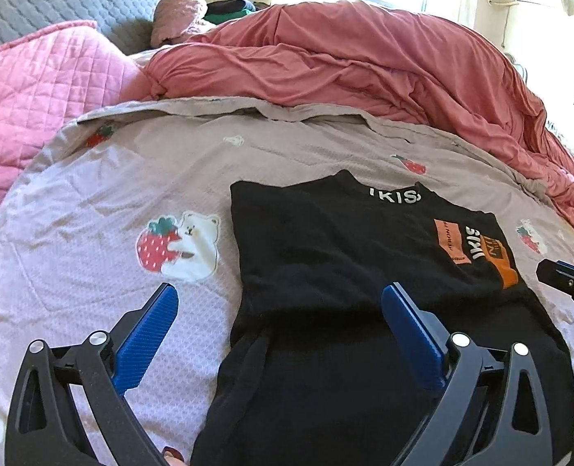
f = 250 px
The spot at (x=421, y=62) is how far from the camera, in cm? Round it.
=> 45 centimetres
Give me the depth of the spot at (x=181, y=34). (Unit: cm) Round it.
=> 71 centimetres
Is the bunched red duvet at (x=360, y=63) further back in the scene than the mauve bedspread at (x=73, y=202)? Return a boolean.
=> True
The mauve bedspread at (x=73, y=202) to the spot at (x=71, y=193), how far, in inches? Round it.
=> 1 inch
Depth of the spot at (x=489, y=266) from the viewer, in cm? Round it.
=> 23 centimetres
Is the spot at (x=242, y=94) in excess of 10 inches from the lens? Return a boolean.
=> True
